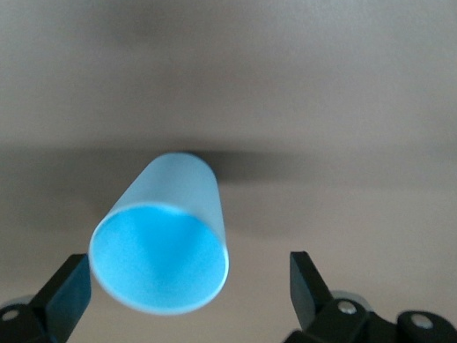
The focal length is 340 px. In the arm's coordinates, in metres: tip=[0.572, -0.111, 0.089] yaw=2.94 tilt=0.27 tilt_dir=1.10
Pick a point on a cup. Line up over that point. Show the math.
Cup: at (177, 194)
Spot straight below the gripper: (203, 184)
Offset right in the picture ≈ -0.010 m
Offset up in the picture ≈ 0.016 m (measured in the arm's xy plane; from this camera angle, the point appears below the landing spot)
Picture right, in the arm's axes = (cos(yaw), sin(yaw)) = (cos(2.94), sin(2.94)) = (-0.980, 0.200)
Picture up, in the arm's axes = (-sin(yaw), cos(yaw)) = (-0.200, -0.980)
Move = offset right * picture right + offset up * picture up = -0.010 * (-0.980, 0.200) + 0.016 * (-0.200, -0.980) = (0.007, -0.018) m
Target = tip + move = (0.572, -0.111) + (0.007, -0.018) = (0.579, -0.129) m
Distance to move = sqrt(0.007^2 + (-0.018)^2) = 0.019 m
Lined up before the move (within 0.02 m)? 0.019 < 0.02, so yes
